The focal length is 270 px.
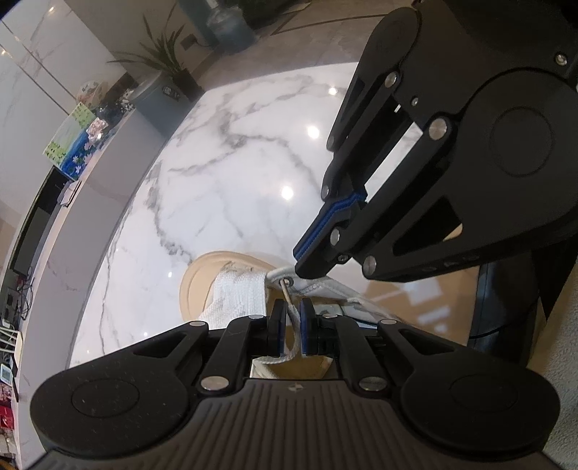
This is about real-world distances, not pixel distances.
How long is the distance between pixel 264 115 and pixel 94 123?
1.38 metres

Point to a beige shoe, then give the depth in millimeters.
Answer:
(202,278), 225 millimeters

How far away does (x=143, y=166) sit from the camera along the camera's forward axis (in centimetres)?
132.3

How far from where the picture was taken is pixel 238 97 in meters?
0.48

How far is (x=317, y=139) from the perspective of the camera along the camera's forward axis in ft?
1.10

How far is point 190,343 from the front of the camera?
0.08 m

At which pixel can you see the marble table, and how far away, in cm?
[235,162], 37.9 cm

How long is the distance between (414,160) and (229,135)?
1.346 ft

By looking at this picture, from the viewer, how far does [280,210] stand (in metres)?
0.30

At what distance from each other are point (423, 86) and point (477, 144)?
33 millimetres

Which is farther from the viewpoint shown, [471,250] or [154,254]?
[154,254]

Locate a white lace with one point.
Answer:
(294, 327)

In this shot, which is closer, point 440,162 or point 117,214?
point 440,162

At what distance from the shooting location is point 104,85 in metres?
1.11

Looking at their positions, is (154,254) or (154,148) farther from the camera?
(154,148)

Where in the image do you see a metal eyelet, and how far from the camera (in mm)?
(288, 280), 164 mm

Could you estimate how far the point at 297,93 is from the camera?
1.333 feet

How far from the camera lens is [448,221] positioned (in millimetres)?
67

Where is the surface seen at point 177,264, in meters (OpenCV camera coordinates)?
(-0.154, 0.032, 0.335)

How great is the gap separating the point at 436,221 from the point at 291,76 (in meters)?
0.49

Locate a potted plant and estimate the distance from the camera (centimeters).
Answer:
(162, 54), 124.1 centimeters

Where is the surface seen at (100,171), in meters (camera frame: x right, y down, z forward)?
(-1.008, -0.363, 1.109)
